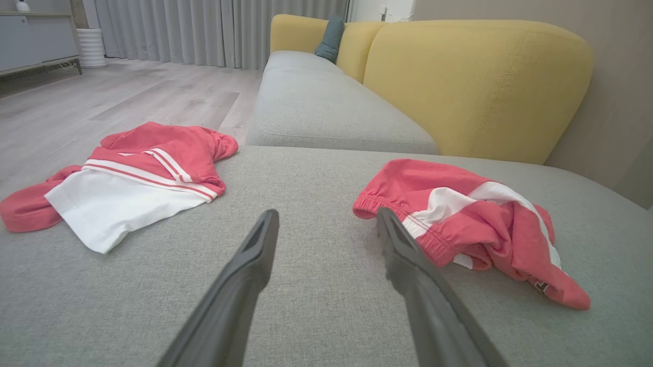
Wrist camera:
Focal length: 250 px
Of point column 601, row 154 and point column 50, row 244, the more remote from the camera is point column 601, row 154.
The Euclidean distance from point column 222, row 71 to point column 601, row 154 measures 3.451 meters.
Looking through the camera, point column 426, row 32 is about 0.948 meters away.
